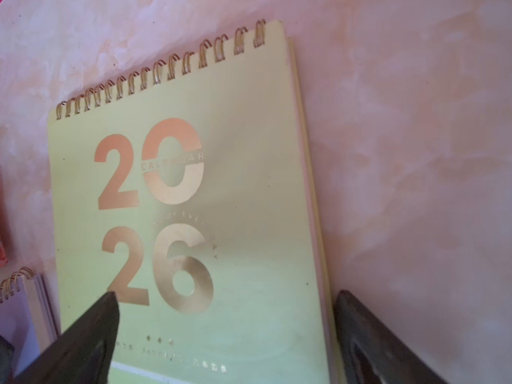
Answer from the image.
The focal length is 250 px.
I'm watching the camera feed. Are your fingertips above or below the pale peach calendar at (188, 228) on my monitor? below
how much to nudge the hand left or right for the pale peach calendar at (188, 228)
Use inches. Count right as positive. -0.7
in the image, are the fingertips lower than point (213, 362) no
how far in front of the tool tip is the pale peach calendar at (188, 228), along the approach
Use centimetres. 3.2
